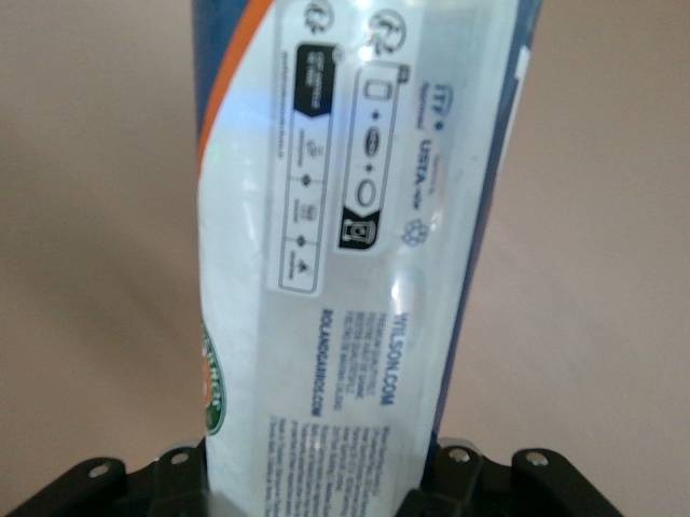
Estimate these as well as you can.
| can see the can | Yes. |
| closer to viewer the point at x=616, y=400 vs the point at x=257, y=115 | The point at x=257, y=115. |
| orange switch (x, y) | Not found. |
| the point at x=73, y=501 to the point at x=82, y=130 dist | 13 inches. |
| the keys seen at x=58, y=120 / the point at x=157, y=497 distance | No keys visible. |
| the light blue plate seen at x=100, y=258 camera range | Not visible. |
